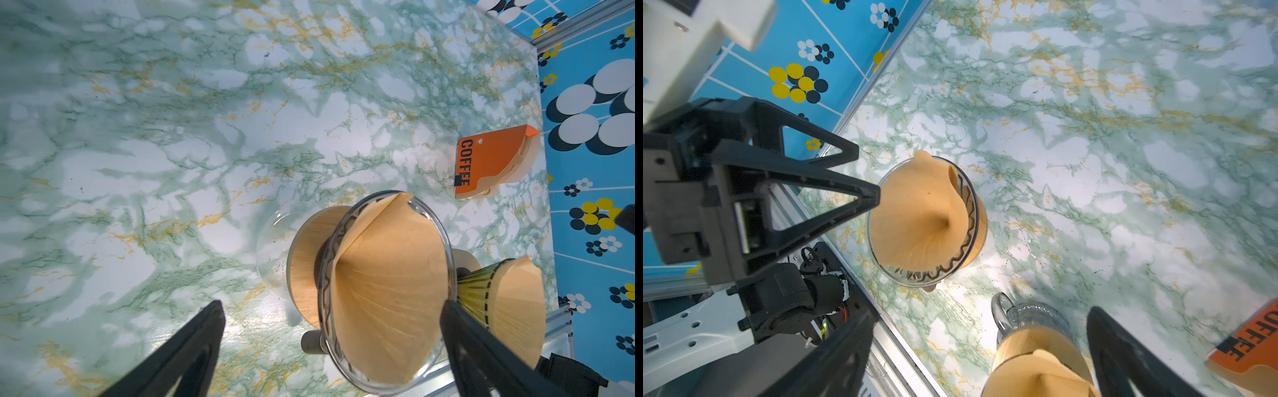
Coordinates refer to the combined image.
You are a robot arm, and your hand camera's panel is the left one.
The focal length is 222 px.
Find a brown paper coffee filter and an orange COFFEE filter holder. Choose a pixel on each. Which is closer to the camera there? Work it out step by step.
Brown paper coffee filter: at (388, 281), depth ≈ 17.8 cm
Orange COFFEE filter holder: at (488, 161), depth ≈ 40.6 cm
Compare the depths: 17.8 < 40.6
Closer to the camera: brown paper coffee filter
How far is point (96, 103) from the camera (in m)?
0.223
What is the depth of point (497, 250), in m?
0.497
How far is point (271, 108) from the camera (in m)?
0.300
